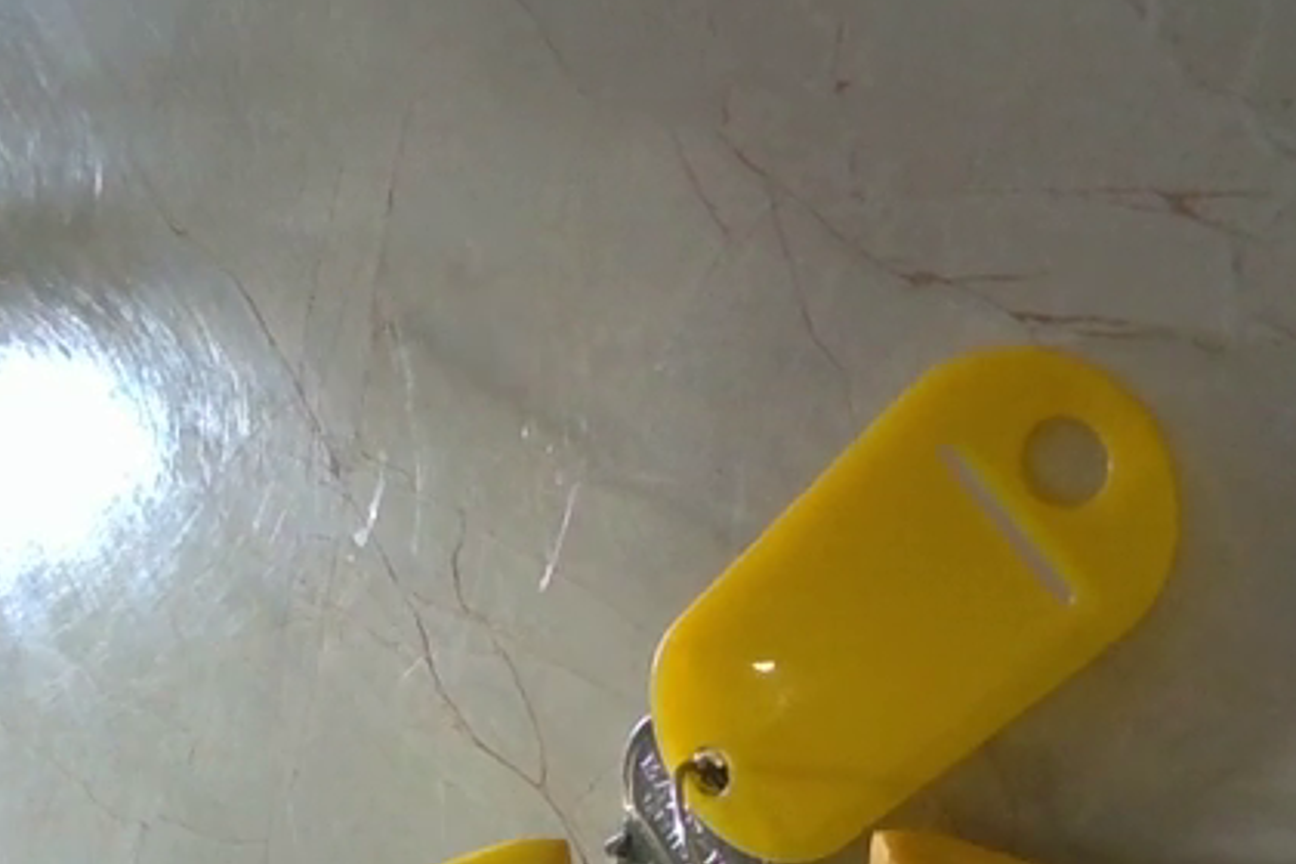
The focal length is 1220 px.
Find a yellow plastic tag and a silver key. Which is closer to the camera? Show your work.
Yellow plastic tag: pixel (914, 600), depth ≈ 8.5 cm
Silver key: pixel (668, 831), depth ≈ 10.8 cm
Compare the depths: 8.5 < 10.8
Closer: yellow plastic tag
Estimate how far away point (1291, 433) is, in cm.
7.3
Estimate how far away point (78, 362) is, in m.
0.16
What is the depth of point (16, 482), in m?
0.17
